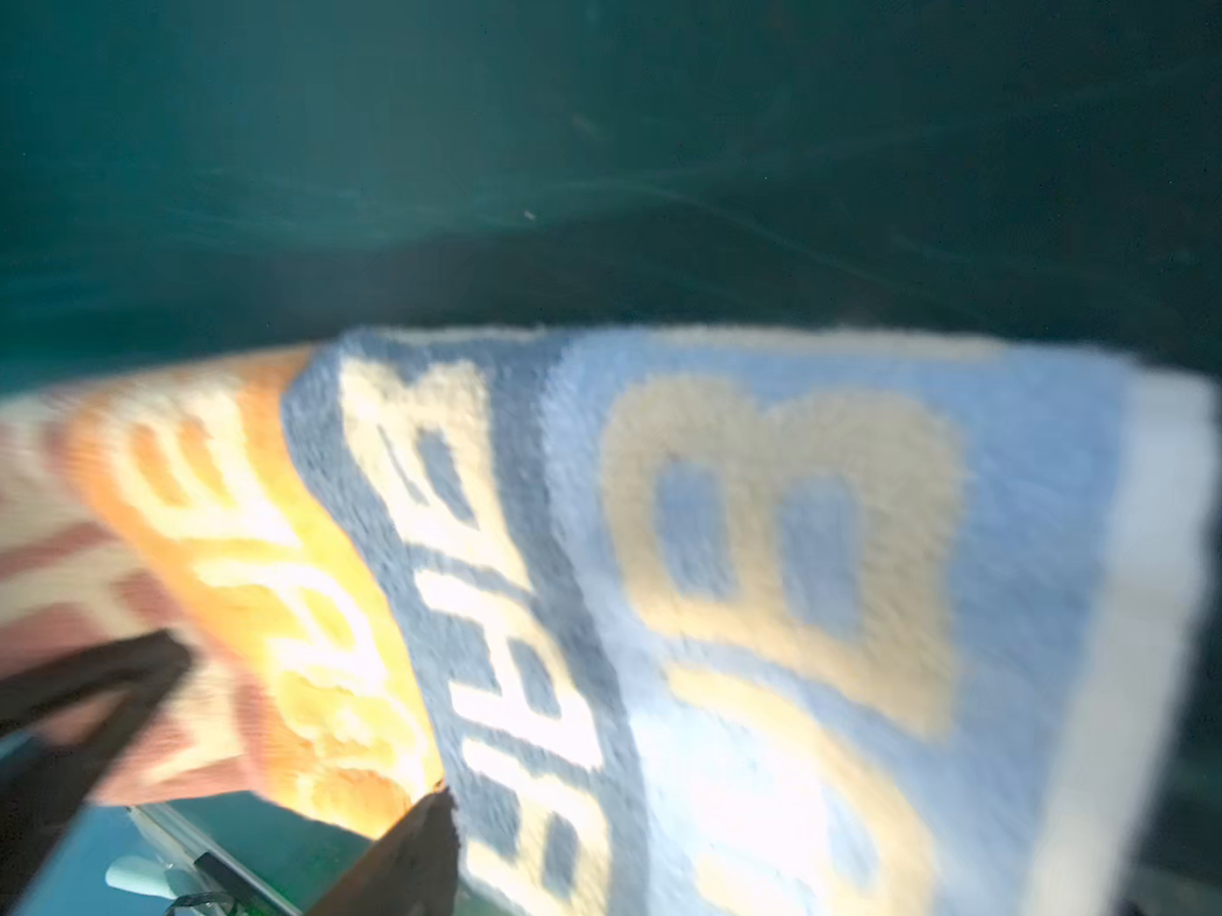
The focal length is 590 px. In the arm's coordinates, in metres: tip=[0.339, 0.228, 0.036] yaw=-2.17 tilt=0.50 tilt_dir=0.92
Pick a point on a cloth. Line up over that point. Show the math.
Cloth: at (764, 604)
Spot straight below the gripper: (710, 797)
Offset right in the image ≈ 0.007 m
Offset up in the image ≈ 0.039 m
Image right, in the arm's axes = (cos(yaw), sin(yaw)) = (cos(-2.17), sin(-2.17)) = (-0.564, -0.826)
Image up, in the arm's axes = (-sin(yaw), cos(yaw)) = (0.826, -0.564)
Move = offset right × image right + offset up × image up = 0.007 × (-0.564, -0.826) + 0.039 × (0.826, -0.564) = (0.028, -0.028) m
Target = tip + move = (0.339, 0.228) + (0.028, -0.028) = (0.367, 0.200) m
Length of the move = √(0.028² + (-0.028)²) = 0.040 m
Lined up before moving (within 0.02 m)? 0.040 ≥ 0.02, so no
